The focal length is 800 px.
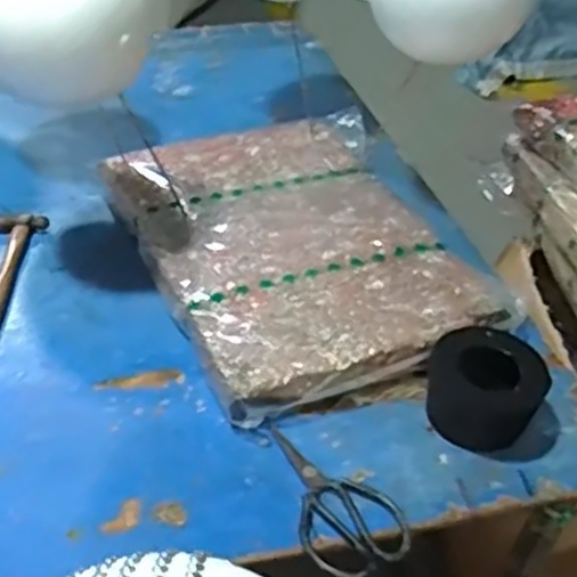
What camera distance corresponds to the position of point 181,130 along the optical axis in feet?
4.407

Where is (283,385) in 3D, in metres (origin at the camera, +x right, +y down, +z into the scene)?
(-0.006, 0.101, 0.838)

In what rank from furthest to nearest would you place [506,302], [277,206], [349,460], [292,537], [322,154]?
[322,154]
[277,206]
[506,302]
[349,460]
[292,537]

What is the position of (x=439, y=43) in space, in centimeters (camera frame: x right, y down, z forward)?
(19.1, -31.1, 103.7)

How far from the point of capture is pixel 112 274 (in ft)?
3.348

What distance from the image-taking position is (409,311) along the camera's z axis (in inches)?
36.68

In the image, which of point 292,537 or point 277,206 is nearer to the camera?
point 292,537

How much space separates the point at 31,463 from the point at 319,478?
28.7cm

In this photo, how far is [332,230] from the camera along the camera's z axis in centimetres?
104.1

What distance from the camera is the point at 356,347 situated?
0.883 m

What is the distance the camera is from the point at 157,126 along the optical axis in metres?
1.326

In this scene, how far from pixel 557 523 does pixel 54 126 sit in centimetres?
96.3

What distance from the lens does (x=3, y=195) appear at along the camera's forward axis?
1170 mm

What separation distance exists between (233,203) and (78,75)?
1.042 feet

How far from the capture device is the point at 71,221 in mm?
1152

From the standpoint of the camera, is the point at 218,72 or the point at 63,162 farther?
the point at 218,72

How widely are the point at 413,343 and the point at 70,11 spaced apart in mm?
500

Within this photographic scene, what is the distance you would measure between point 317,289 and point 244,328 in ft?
0.371

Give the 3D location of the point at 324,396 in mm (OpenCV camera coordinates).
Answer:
(38, 115, 862)

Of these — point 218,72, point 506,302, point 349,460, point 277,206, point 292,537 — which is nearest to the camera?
point 292,537

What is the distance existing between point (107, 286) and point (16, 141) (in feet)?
1.503

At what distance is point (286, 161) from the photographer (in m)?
1.190
